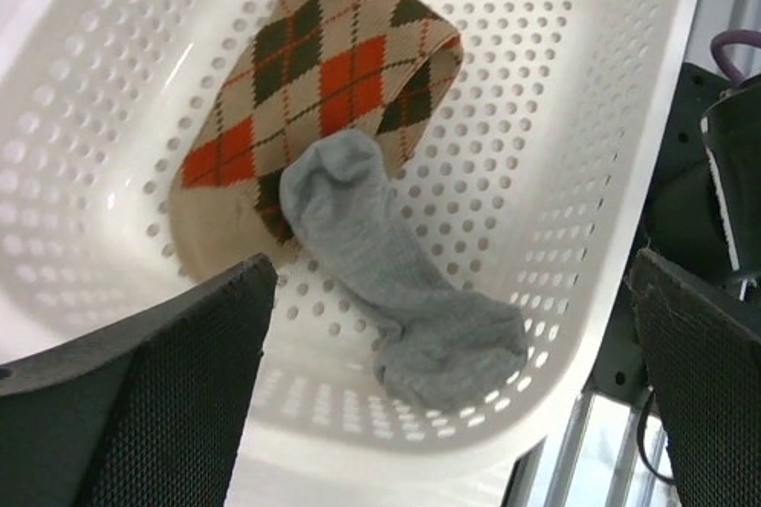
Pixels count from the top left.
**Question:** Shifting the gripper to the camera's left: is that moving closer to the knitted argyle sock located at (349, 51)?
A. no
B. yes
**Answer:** B

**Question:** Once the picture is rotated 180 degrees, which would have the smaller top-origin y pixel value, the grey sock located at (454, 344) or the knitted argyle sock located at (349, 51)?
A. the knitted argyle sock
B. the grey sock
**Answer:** B

